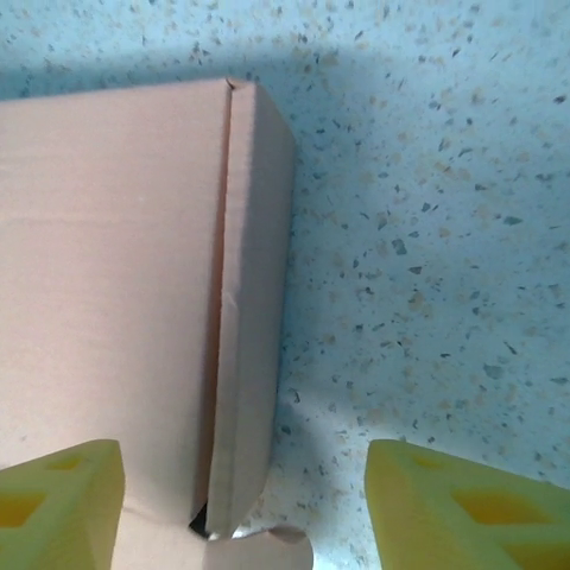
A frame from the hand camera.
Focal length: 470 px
Before approaching the box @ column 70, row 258, how far must I move horizontally and vertically to be lined up, in centimetres? No need to be exact. Answer in a sentence. Answer: Centering the claw on the box means moving it 4 cm to the left and 3 cm up.
Tell me how much farther the gripper must advance to line up with the box. Measure in centimetres. No need to be exact. Answer in a sentence. Answer: The approach depth from the fingertips to the box is about 4 cm.
